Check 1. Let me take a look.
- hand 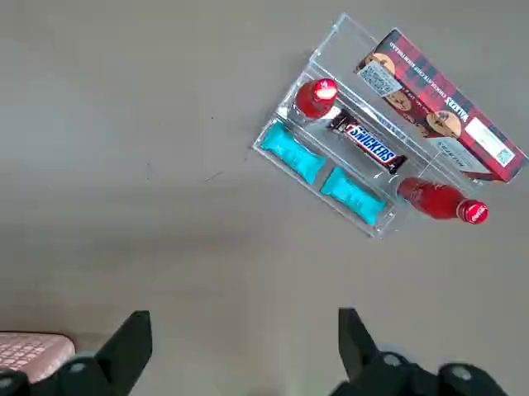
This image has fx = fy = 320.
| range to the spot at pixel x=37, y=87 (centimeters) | 60.4 |
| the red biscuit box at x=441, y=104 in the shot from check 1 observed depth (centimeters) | 38.4 |
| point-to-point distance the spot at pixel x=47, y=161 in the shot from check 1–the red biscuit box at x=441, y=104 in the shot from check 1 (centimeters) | 69.0 |
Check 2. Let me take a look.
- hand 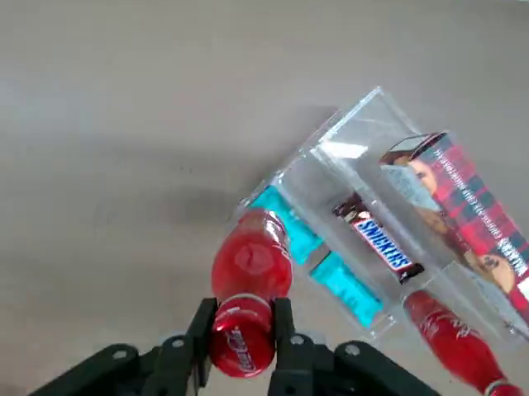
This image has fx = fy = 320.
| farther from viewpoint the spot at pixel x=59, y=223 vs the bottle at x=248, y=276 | spot at pixel x=59, y=223 |
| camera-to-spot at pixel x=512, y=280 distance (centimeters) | 27.3 |
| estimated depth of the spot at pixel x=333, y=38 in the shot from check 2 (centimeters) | 46.6 |
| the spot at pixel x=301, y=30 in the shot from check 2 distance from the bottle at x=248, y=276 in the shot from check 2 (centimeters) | 42.1 |
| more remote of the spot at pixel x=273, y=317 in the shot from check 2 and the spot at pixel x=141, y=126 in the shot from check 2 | spot at pixel x=141, y=126 in the shot from check 2 |
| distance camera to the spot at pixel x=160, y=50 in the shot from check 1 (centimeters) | 59.4 |
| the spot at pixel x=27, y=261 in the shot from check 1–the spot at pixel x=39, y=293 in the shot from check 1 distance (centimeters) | 7.4 |
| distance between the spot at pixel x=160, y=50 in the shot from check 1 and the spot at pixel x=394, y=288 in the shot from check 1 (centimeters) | 66.6 |
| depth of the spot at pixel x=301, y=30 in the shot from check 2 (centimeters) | 46.6 |
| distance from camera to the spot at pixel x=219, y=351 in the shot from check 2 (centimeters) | 12.6 |
